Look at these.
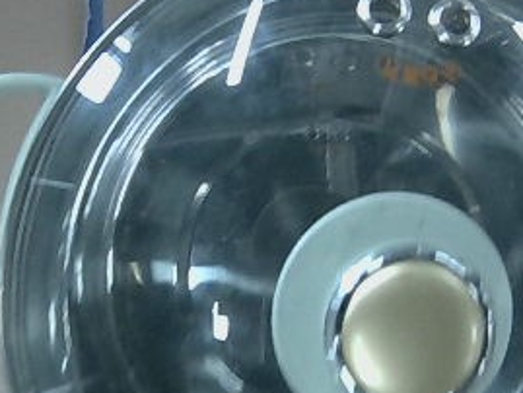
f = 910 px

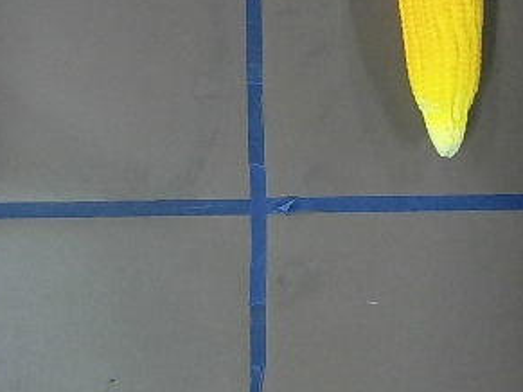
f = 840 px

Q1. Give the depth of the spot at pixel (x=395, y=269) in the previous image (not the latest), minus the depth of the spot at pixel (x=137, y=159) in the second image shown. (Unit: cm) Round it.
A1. -29

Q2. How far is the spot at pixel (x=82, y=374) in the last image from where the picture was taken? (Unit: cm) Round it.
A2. 53

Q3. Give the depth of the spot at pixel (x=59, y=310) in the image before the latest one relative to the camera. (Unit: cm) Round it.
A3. 30

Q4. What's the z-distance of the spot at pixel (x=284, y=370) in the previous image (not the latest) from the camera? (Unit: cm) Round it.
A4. 26

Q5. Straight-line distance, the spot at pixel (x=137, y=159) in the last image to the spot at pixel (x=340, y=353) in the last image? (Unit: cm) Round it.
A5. 18

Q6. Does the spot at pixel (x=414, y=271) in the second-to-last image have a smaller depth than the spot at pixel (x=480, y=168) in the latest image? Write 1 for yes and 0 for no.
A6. 1

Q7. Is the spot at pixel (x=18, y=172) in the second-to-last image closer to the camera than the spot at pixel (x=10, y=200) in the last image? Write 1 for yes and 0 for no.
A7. 1

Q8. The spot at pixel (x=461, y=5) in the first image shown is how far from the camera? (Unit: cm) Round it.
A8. 31

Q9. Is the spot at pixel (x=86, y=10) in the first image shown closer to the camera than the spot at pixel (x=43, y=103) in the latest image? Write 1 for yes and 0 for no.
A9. 1

